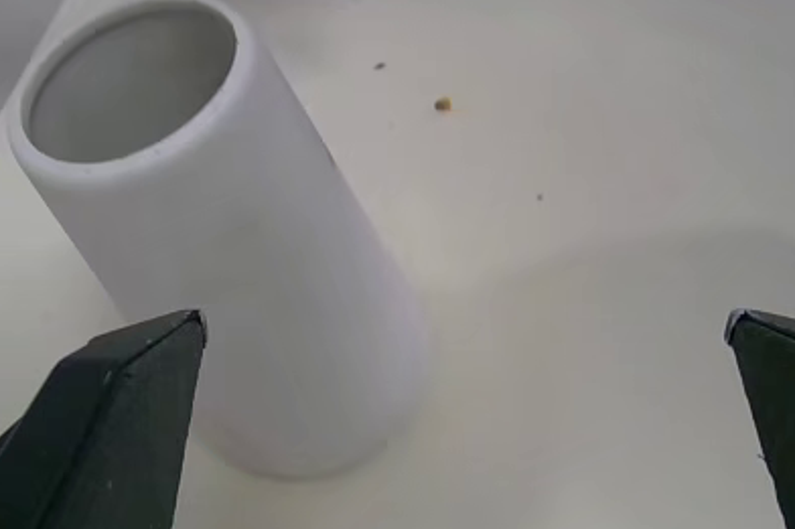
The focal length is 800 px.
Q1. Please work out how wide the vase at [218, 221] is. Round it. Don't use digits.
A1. Six centimetres.

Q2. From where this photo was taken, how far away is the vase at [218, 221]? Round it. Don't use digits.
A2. Seventeen centimetres.

